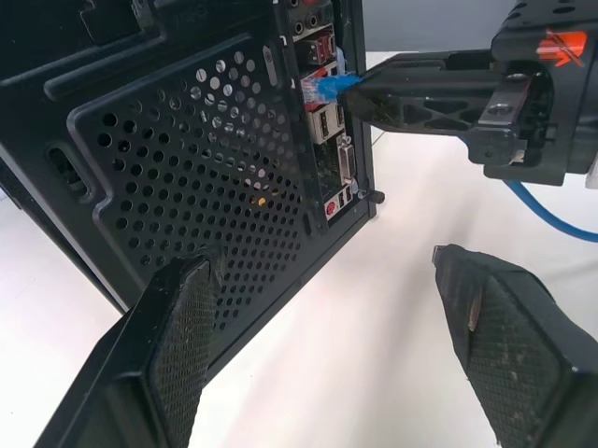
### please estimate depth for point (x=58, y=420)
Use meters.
0.055 m.

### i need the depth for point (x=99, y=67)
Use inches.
4.8 in.

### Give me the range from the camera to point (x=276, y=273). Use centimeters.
23.7 cm.

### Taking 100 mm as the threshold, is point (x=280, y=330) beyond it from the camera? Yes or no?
Yes.

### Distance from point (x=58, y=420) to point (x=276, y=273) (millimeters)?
183 mm.

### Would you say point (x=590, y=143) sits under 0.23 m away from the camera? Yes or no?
Yes.

